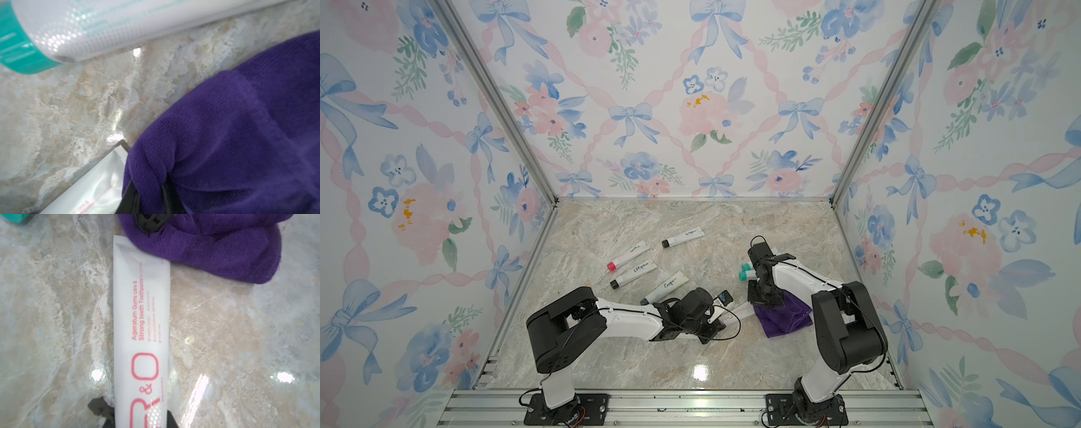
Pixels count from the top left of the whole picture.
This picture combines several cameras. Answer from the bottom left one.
Question: Self-check: in my camera frame, up or down to aim at the cloth at (222, 234)?
Answer: up

Question: The cloth at (222, 234): still ahead of the fingertips after they advance 4.9 centimeters in the direction they face?
Answer: yes

Question: Distance, please: fingertips to the tube at (141, 331). Give it in centimetres.
Answer: 4.8

Question: If I wanted my jaws lined up with the cloth at (222, 234), how far would I slide sideways? Give it in centimetres.
Answer: 6.6 to the right

